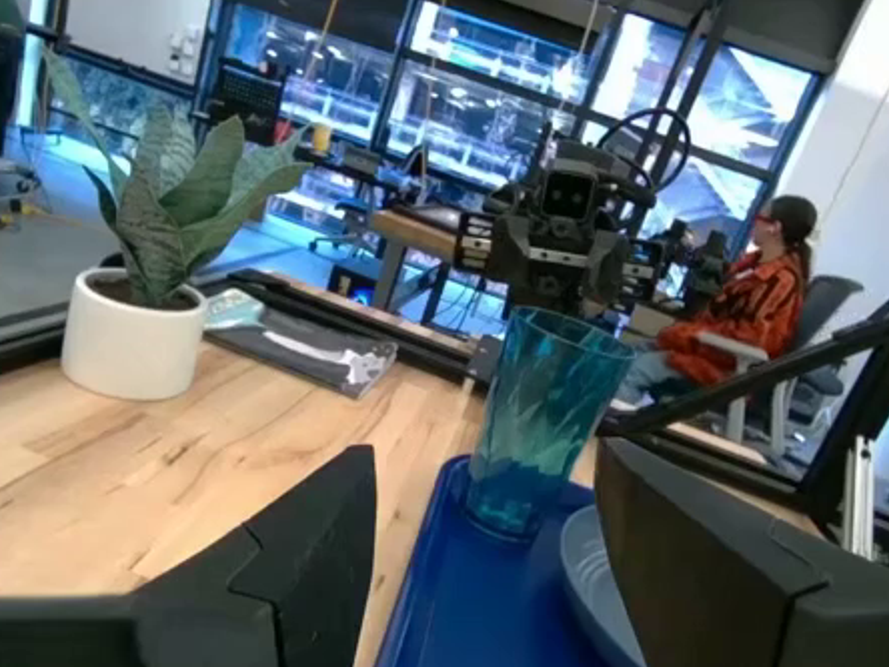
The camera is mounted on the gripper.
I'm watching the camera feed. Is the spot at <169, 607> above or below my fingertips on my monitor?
Below.
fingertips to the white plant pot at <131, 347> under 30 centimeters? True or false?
False.
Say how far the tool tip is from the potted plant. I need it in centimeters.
42.4 centimeters.
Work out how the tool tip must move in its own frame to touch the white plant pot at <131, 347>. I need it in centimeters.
Left 23.0 centimeters, down 10.2 centimeters, forward 35.7 centimeters.
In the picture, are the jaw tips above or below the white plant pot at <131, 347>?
Below.
